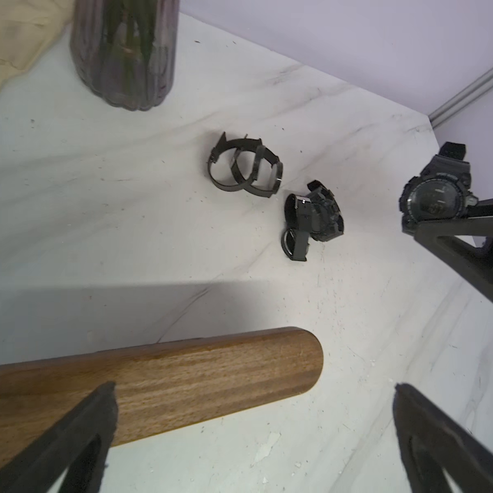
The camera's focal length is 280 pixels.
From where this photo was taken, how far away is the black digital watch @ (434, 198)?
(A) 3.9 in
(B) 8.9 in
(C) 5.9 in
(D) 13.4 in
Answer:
B
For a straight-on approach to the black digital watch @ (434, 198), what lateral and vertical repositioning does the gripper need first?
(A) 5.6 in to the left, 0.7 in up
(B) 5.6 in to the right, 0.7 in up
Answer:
B
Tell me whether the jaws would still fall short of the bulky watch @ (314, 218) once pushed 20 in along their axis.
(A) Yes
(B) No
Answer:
B
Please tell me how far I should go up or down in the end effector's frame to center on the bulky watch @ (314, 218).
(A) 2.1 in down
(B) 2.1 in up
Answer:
A
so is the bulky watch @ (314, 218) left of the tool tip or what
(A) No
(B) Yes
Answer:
A
